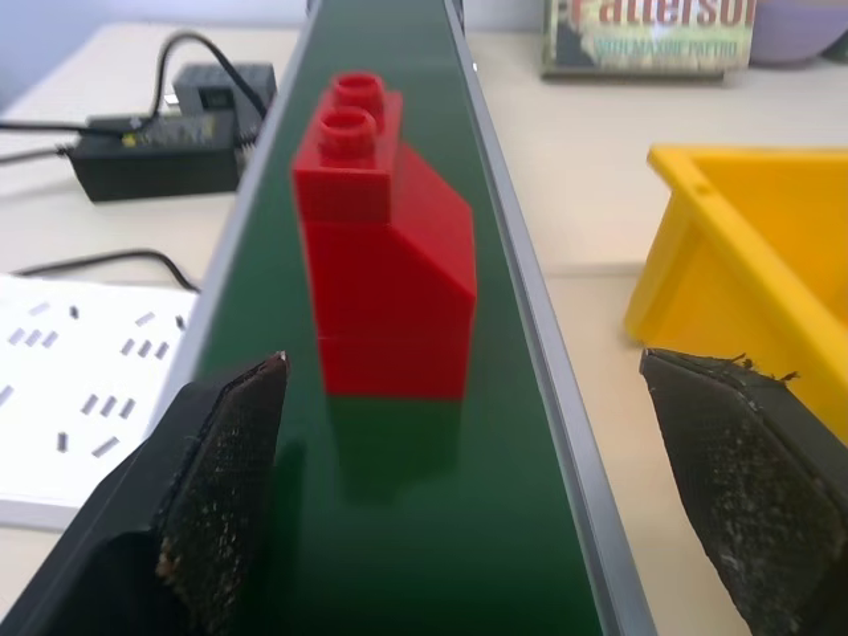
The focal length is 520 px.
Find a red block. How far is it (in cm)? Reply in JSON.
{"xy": [386, 239], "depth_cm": 9.1}
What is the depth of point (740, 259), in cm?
14.5
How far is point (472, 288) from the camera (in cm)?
9.9
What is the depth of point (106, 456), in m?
0.157
